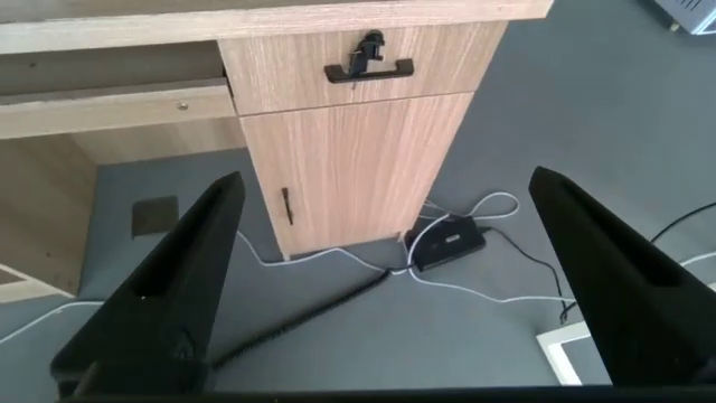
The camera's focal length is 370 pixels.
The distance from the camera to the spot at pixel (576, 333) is 94.8 centimeters.
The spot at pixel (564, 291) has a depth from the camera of 106.9 centimeters.
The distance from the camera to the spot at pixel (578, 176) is 125.9 centimeters.
